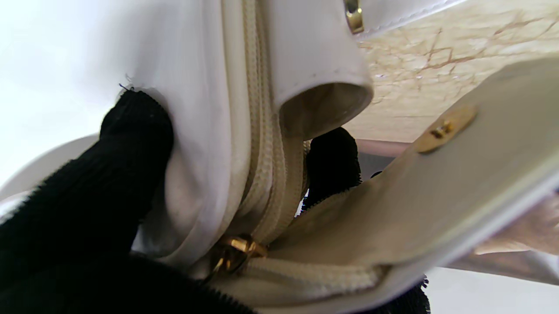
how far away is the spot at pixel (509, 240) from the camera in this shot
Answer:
The camera is 390 mm from the spot at pixel (509, 240).
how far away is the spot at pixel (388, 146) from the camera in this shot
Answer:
The camera is 452 mm from the spot at pixel (388, 146).
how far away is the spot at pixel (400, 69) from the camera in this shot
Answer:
The camera is 186 mm from the spot at pixel (400, 69).
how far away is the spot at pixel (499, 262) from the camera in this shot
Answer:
The camera is 387 mm from the spot at pixel (499, 262).
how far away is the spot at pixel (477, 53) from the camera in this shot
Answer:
The camera is 154 mm from the spot at pixel (477, 53).
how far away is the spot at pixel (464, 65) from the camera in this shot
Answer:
The camera is 169 mm from the spot at pixel (464, 65).
